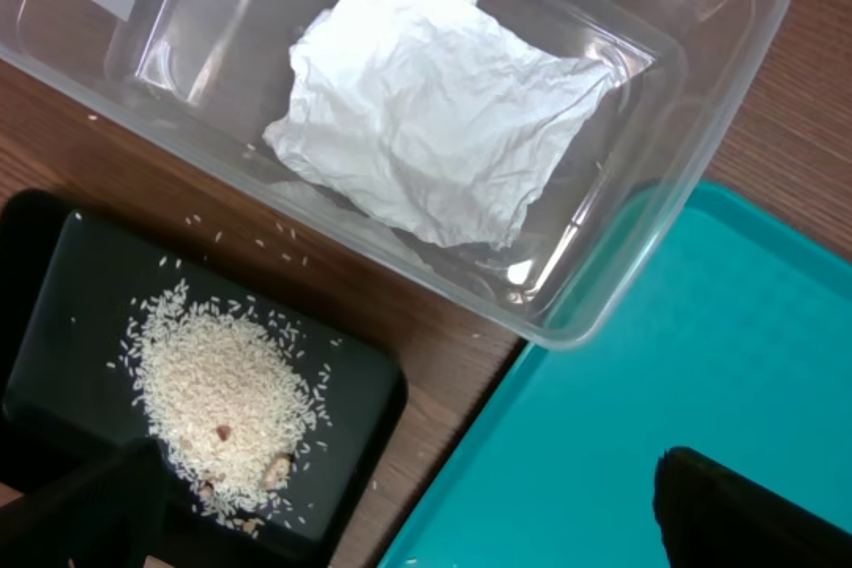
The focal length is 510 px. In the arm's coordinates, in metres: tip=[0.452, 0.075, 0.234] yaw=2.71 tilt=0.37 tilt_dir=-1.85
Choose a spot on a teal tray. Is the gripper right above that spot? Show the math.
Teal tray: at (747, 363)
Going straight down, the gripper lands at: (434, 305)
Offset right in the picture ≈ 0.199 m
Offset up in the picture ≈ -0.032 m
Picture right, in the arm's axes = (cos(yaw), sin(yaw)) = (cos(2.71), sin(2.71)) = (-0.908, 0.418)
Picture up, in the arm's axes = (-sin(yaw), cos(yaw)) = (-0.418, -0.908)
Move = offset right * picture right + offset up * picture up = 0.199 * (-0.908, 0.418) + (-0.032) * (-0.418, -0.908) = (-0.167, 0.112) m
Goal = tip + move = (0.452, 0.075) + (-0.167, 0.112) = (0.285, 0.187) m
Length of the move = sqrt((-0.167)^2 + 0.112^2) = 0.201 m
Lined up (within 0.02 m)? 0.201 >= 0.02, so no
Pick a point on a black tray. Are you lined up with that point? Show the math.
Black tray: at (35, 412)
Going straight down, the gripper lands at: (434, 305)
Offset right in the picture ≈ -0.285 m
Offset up in the picture ≈ -0.085 m
Picture right, in the arm's axes = (cos(yaw), sin(yaw)) = (cos(2.71), sin(2.71)) = (-0.908, 0.418)
Picture up, in the arm's axes = (-sin(yaw), cos(yaw)) = (-0.418, -0.908)
Move = offset right * picture right + offset up * picture up = -0.285 * (-0.908, 0.418) + (-0.085) * (-0.418, -0.908) = (0.294, -0.042) m
Goal = tip + move = (0.452, 0.075) + (0.294, -0.042) = (0.746, 0.033) m
Length of the move = sqrt(0.294^2 + (-0.042)^2) = 0.297 m
Lined up (within 0.02 m)? 0.297 >= 0.02, so no
